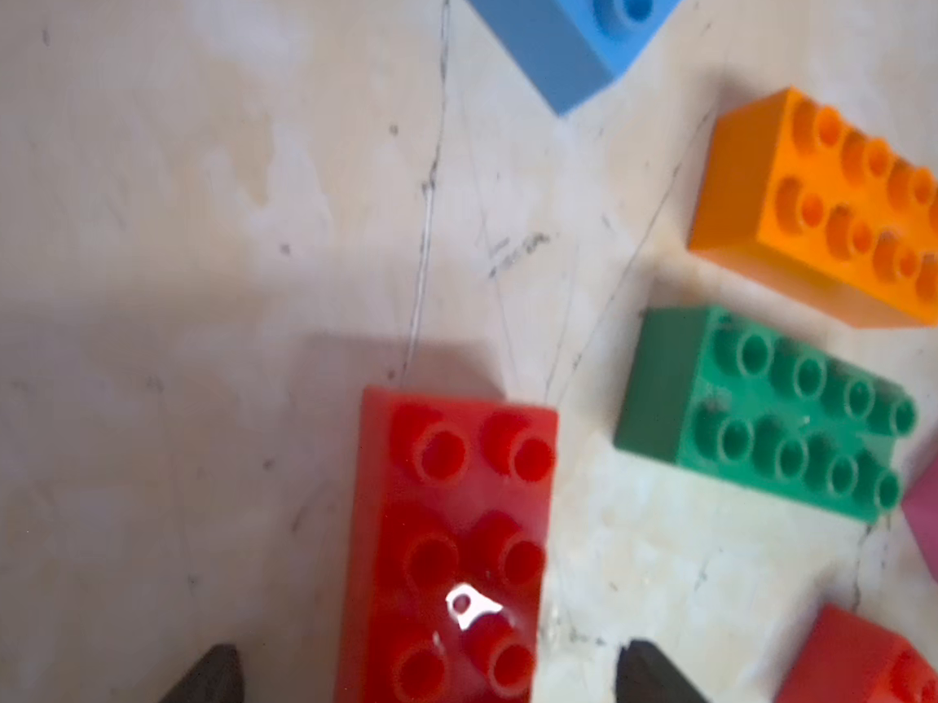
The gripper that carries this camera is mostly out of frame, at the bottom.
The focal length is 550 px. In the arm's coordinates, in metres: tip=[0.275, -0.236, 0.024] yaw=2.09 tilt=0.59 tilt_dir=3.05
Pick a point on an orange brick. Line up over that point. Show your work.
Orange brick: pixel (834, 221)
Spot straight below the gripper: (427, 674)
Error right in the image ≈ 0.091 m
Error up in the image ≈ 0.078 m
Image right, in the arm's axes = (cos(yaw), sin(yaw)) = (cos(2.09), sin(2.09)) = (-0.496, 0.868)
Image up, in the arm's axes = (-sin(yaw), cos(yaw)) = (-0.868, -0.496)
Move = error right × image right + error up × image up = 0.091 × (-0.496, 0.868) + 0.078 × (-0.868, -0.496) = (-0.113, 0.040) m
New position = tip + move = (0.275, -0.236) + (-0.113, 0.040) = (0.162, -0.196) m
Distance to move = √((-0.113)² + 0.040²) = 0.120 m
Lined up to begin with (within 0.02 m)? 0.120 ≥ 0.02, so no
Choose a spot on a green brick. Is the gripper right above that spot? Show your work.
Green brick: pixel (747, 407)
Spot straight below the gripper: (427, 674)
Error right in the image ≈ 0.067 m
Error up in the image ≈ 0.041 m
Image right, in the arm's axes = (cos(yaw), sin(yaw)) = (cos(2.09), sin(2.09)) = (-0.496, 0.868)
Image up, in the arm's axes = (-sin(yaw), cos(yaw)) = (-0.868, -0.496)
Move = error right × image right + error up × image up = 0.067 × (-0.496, 0.868) + 0.041 × (-0.868, -0.496) = (-0.069, 0.038) m
New position = tip + move = (0.275, -0.236) + (-0.069, 0.038) = (0.206, -0.198) m
Distance to move = √((-0.069)² + 0.038²) = 0.079 m
Lined up (within 0.02 m)? 0.079 ≥ 0.02, so no
